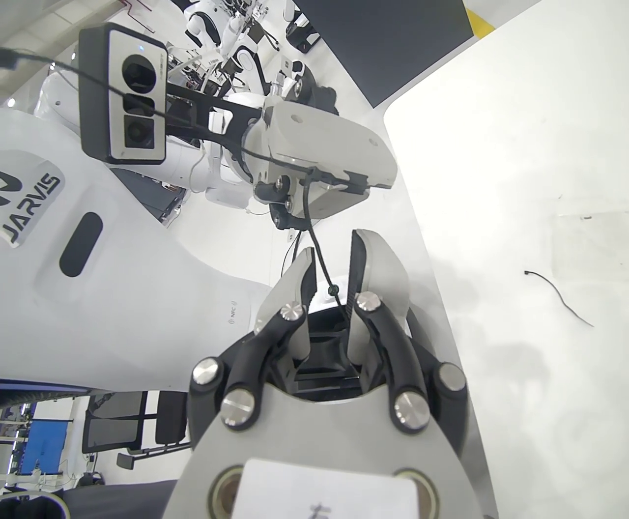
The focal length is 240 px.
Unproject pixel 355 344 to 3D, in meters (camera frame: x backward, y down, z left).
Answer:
(-0.084, 0.034, -0.012)

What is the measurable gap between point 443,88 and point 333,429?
66.4cm

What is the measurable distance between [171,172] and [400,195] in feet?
3.759

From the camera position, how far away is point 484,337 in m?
0.316

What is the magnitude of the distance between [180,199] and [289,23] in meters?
2.999

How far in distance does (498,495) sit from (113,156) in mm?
478

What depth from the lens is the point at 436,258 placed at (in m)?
0.393

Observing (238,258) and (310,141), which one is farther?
(238,258)

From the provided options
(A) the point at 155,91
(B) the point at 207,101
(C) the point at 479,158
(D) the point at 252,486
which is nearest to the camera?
(D) the point at 252,486

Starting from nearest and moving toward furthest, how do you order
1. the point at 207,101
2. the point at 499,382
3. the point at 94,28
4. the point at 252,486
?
1. the point at 252,486
2. the point at 94,28
3. the point at 207,101
4. the point at 499,382

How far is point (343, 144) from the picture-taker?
9.9 cm

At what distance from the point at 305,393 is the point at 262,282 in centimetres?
108.5

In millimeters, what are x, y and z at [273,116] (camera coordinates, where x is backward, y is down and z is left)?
(-93, -54, 20)

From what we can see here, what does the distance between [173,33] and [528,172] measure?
6558 millimetres

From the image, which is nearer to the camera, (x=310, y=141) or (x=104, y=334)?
(x=310, y=141)

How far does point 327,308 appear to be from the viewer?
87.3 cm

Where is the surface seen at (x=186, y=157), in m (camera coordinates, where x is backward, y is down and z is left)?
(-0.411, -0.167, 0.248)

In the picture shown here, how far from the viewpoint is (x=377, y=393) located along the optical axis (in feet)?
0.202

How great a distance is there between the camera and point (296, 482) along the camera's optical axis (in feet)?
0.151

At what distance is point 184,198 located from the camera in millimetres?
3905

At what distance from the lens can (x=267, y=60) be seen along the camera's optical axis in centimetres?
366.0

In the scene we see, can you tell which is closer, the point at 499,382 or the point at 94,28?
the point at 94,28

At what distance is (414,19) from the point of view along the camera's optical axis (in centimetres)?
121.8
